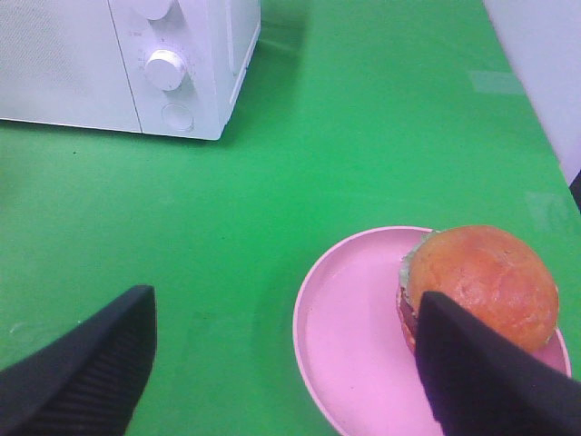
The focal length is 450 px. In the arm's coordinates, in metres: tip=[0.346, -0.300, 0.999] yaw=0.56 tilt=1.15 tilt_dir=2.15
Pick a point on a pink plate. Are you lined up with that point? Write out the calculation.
Pink plate: at (349, 341)
Spot straight below the gripper: below the picture
Offset right in the picture ≈ 0.048 m
Offset up in the picture ≈ 0.118 m
Picture right, in the arm's axes = (cos(yaw), sin(yaw)) = (cos(0.56), sin(0.56)) = (0.847, 0.531)
Picture up, in the arm's axes = (-sin(yaw), cos(yaw)) = (-0.531, 0.847)
Move = offset right × picture right + offset up × picture up = 0.048 × (0.847, 0.531) + 0.118 × (-0.531, 0.847) = (-0.022, 0.125) m
Target = tip + move = (0.346, -0.300) + (-0.022, 0.125) = (0.324, -0.175) m
Distance to move = √((-0.022)² + 0.125²) = 0.127 m
Lined up (within 0.02 m)? 0.127 ≥ 0.02, so no
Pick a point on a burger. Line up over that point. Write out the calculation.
Burger: at (477, 282)
Spot straight below the gripper: below the picture
Offset right in the picture ≈ 0.118 m
Offset up in the picture ≈ 0.103 m
Picture right, in the arm's axes = (cos(yaw), sin(yaw)) = (cos(0.56), sin(0.56)) = (0.847, 0.531)
Picture up, in the arm's axes = (-sin(yaw), cos(yaw)) = (-0.531, 0.847)
Move = offset right × picture right + offset up × picture up = 0.118 × (0.847, 0.531) + 0.103 × (-0.531, 0.847) = (0.045, 0.150) m
Target = tip + move = (0.346, -0.300) + (0.045, 0.150) = (0.391, -0.150) m
Distance to move = √(0.045² + 0.150²) = 0.157 m
Already lined up (within 0.02 m)? 0.157 ≥ 0.02, so no
